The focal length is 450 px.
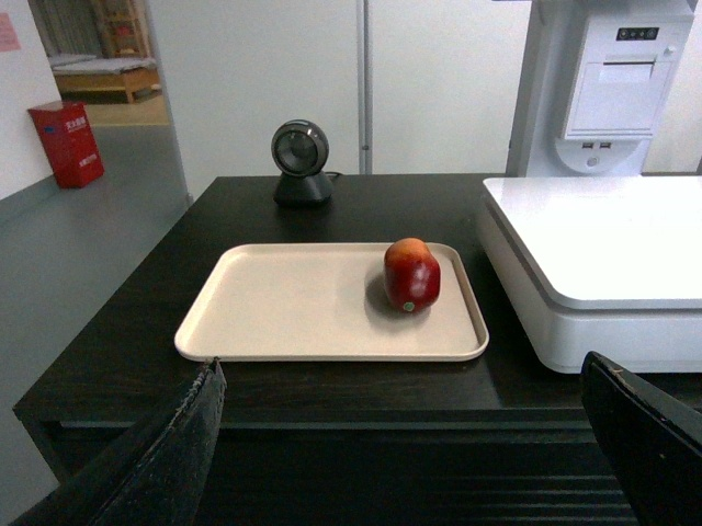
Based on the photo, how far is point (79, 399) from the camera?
37.7 centimetres

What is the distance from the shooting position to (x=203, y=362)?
412mm

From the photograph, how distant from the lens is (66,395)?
380mm

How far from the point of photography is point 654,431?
78 millimetres

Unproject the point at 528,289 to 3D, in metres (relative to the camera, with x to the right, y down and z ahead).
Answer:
(0.150, 0.016, 0.402)

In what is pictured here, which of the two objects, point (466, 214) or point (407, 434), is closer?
point (407, 434)

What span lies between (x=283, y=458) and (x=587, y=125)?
1.790 ft

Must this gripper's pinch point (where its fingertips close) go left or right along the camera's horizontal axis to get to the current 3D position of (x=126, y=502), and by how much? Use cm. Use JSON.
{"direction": "left", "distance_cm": 4.5}

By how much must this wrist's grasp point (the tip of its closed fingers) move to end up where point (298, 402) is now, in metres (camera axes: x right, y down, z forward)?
(-0.064, 0.089, 0.274)

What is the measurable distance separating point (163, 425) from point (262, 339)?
370 mm

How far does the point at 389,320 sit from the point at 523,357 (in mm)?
134

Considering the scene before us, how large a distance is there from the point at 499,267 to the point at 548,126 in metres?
0.26

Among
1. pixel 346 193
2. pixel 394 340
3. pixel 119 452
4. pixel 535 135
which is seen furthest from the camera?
pixel 346 193

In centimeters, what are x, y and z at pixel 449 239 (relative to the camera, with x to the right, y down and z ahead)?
(11.9, -4.6, 61.5)

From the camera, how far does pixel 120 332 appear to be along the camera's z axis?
454mm

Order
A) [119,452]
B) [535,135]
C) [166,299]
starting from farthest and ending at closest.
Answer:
[535,135]
[166,299]
[119,452]

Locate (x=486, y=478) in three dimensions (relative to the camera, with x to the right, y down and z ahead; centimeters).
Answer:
(10.6, 17.8, 37.8)

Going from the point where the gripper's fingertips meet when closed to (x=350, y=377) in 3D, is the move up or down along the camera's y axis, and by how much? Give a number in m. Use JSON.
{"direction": "down", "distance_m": 0.072}

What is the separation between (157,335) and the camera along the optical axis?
1.472ft

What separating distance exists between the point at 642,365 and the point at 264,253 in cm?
44.0

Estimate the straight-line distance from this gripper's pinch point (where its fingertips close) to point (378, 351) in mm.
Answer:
325

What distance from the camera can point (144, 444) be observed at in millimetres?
72

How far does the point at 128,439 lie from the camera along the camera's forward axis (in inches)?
2.91

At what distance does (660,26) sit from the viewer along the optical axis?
52.4 cm

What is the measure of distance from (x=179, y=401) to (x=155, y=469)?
1.3 centimetres

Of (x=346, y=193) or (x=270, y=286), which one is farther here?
(x=346, y=193)

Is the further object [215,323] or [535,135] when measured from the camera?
[535,135]
